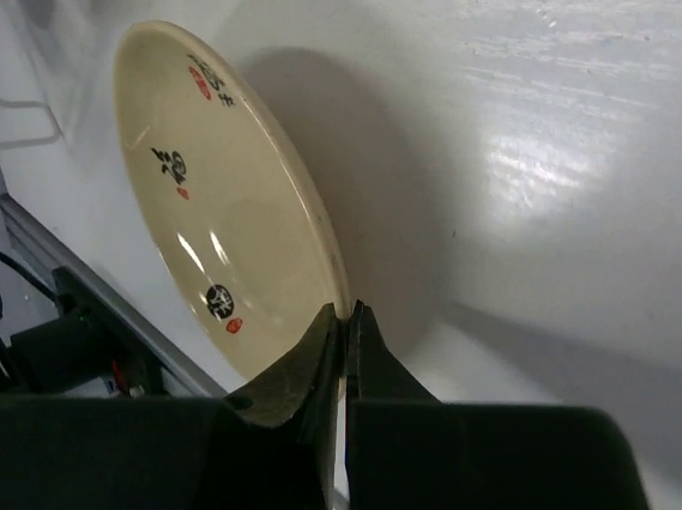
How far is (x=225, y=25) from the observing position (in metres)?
0.19

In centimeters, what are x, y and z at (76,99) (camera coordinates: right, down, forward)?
(-17.8, -10.4, 32.4)

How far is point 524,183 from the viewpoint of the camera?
12.0 centimetres

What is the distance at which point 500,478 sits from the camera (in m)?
0.03

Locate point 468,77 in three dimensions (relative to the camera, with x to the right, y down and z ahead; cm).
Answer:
(3.3, -4.7, 12.2)

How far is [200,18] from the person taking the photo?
198 millimetres

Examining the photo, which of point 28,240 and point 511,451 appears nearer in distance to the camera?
point 511,451

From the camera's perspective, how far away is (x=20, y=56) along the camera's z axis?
377mm

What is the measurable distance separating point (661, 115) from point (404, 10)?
0.07 metres

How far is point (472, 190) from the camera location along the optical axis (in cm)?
13.1

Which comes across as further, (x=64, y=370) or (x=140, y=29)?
(x=64, y=370)

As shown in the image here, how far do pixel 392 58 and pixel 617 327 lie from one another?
0.314 feet

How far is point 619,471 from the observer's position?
0.098ft

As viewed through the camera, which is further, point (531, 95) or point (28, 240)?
point (28, 240)

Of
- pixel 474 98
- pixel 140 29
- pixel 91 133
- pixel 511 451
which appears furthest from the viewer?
pixel 91 133

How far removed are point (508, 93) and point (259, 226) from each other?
0.11m

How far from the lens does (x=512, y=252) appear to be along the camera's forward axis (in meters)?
0.13

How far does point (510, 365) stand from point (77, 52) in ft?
1.02

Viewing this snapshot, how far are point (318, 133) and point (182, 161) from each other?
73 millimetres

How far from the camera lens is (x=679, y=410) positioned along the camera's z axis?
0.356ft

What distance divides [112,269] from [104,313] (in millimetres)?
45

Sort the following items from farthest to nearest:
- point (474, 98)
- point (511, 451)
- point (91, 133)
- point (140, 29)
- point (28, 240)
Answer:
point (28, 240), point (91, 133), point (140, 29), point (474, 98), point (511, 451)

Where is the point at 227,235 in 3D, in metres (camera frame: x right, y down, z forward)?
(-0.051, -0.009, 0.215)
